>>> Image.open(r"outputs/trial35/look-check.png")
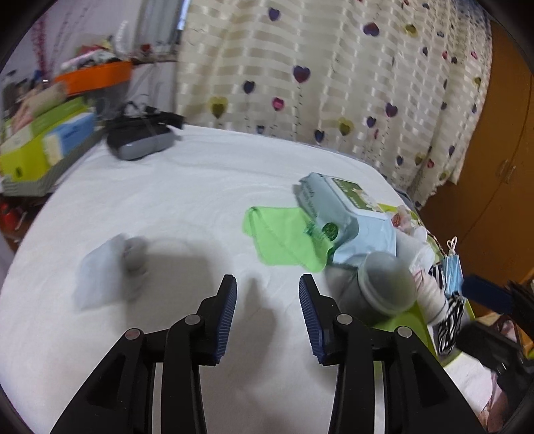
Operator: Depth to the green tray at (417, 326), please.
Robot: 5.1 inches
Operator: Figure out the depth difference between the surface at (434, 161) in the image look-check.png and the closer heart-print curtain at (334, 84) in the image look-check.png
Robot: 7.7 inches
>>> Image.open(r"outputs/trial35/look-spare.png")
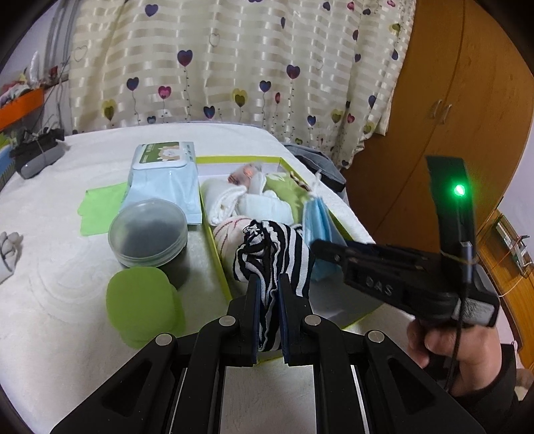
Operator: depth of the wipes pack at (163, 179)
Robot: 7.4 inches
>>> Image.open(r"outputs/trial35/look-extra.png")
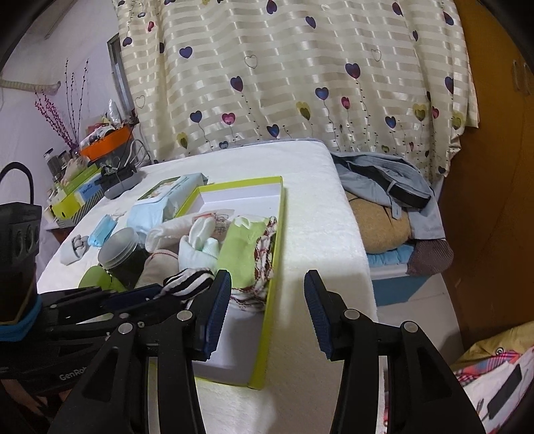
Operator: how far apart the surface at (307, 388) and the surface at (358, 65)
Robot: 33.3 inches
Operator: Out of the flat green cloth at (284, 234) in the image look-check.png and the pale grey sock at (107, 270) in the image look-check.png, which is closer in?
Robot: the pale grey sock
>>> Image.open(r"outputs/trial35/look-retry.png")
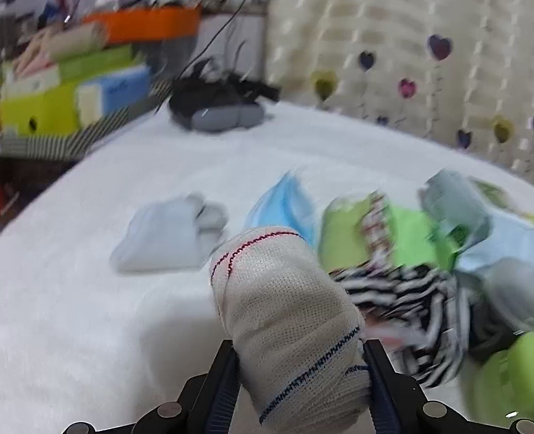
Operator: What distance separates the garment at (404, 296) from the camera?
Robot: 6.6 inches
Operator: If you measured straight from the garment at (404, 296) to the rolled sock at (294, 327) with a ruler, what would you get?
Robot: 4.0 inches
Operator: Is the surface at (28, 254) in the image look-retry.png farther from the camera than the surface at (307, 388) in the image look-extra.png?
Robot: yes
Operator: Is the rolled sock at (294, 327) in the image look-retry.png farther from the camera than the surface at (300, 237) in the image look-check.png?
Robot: no
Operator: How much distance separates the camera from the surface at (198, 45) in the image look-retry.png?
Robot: 30.5 inches
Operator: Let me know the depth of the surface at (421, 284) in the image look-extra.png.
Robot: 24.6 inches
